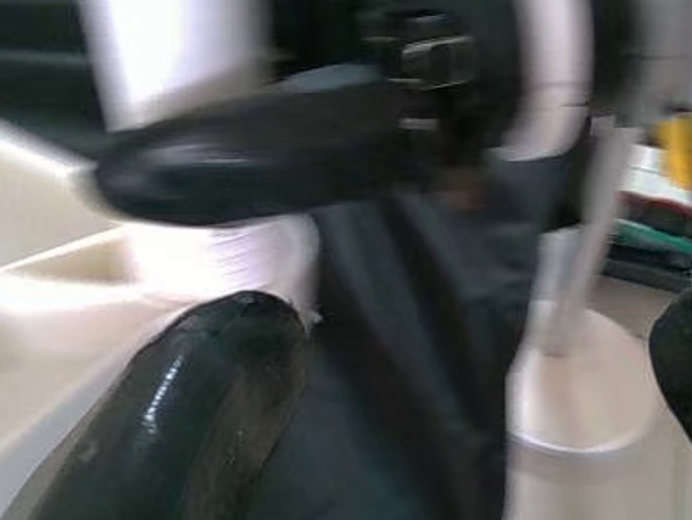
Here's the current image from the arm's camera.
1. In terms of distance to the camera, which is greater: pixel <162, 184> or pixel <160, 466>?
pixel <162, 184>
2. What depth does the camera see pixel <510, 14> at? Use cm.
14.6
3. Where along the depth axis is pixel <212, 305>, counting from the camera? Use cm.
9.1
